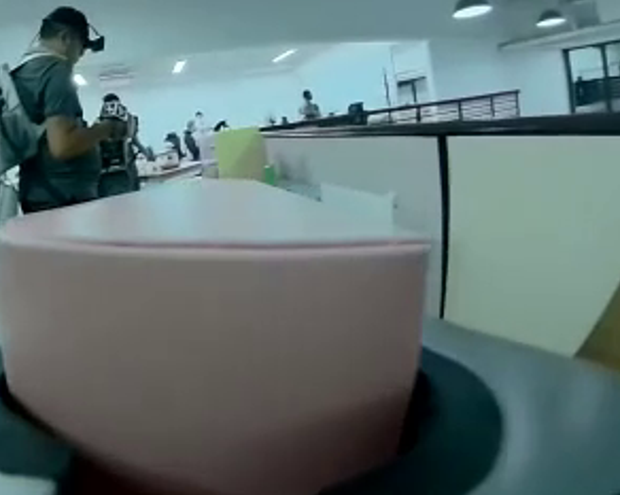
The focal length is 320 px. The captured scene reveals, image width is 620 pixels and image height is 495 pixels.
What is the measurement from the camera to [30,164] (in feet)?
2.845

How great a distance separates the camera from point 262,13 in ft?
11.328

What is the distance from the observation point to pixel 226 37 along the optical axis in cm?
338.9

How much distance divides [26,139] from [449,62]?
6631 mm

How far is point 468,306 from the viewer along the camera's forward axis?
104.4cm

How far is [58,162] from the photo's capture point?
893 millimetres

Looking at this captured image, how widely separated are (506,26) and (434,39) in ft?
7.710

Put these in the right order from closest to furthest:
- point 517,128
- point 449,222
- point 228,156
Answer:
point 517,128
point 449,222
point 228,156

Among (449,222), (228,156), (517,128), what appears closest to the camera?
(517,128)

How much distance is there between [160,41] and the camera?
3.024 meters

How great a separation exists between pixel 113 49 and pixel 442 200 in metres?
3.870

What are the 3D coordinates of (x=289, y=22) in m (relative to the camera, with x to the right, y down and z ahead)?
(-0.134, -3.004, 3.675)

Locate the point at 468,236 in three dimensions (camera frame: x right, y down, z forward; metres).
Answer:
(0.458, -0.013, 0.954)

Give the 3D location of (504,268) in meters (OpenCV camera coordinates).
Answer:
(0.528, 0.080, 0.889)

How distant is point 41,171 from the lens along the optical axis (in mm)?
883

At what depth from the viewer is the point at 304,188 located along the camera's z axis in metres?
1.587

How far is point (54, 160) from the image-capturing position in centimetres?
88.2

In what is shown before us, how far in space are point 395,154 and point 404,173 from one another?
2.77 inches

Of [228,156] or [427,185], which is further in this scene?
[228,156]

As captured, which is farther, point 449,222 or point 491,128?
point 449,222

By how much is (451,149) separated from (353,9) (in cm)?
444.3

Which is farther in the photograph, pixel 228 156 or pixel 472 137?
pixel 228 156

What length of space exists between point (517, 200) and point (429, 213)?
0.290 metres
